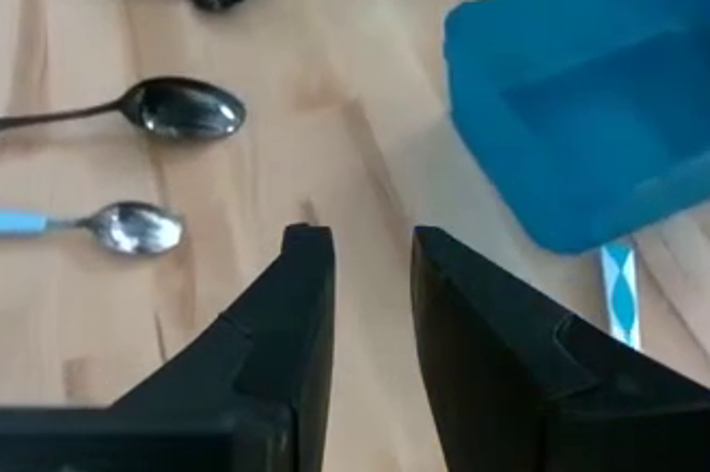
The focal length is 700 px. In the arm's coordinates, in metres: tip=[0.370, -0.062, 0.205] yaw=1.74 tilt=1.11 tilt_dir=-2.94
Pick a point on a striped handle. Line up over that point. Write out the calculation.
Striped handle: pixel (620, 289)
Spot straight below the gripper: below the image
Error right in the image: about 0.110 m
Error up in the image: about 0.103 m
Image right, in the arm's axes = (cos(yaw), sin(yaw)) = (cos(1.74), sin(1.74)) = (-0.168, 0.986)
Image up, in the arm's axes = (-sin(yaw), cos(yaw)) = (-0.986, -0.168)
Move = error right * image right + error up * image up = 0.110 * (-0.168, 0.986) + 0.103 * (-0.986, -0.168) = (-0.120, 0.091) m
Goal = tip + move = (0.370, -0.062) + (-0.120, 0.091) = (0.250, 0.029) m
Length of the move = sqrt((-0.120)^2 + 0.091^2) = 0.151 m
Lined up already (within 0.02 m)? 0.151 >= 0.02, so no
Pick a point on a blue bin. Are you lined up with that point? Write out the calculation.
Blue bin: pixel (670, 85)
Spot straight below the gripper: below the image
Error right in the image: about 0.175 m
Error up in the image: about 0.234 m
Image right, in the arm's axes = (cos(yaw), sin(yaw)) = (cos(1.74), sin(1.74)) = (-0.168, 0.986)
Image up, in the arm's axes = (-sin(yaw), cos(yaw)) = (-0.986, -0.168)
Move = error right * image right + error up * image up = 0.175 * (-0.168, 0.986) + 0.234 * (-0.986, -0.168) = (-0.260, 0.133) m
Goal = tip + move = (0.370, -0.062) + (-0.260, 0.133) = (0.110, 0.071) m
Length of the move = sqrt((-0.260)^2 + 0.133^2) = 0.292 m
Lined up (within 0.02 m)? 0.292 >= 0.02, so no
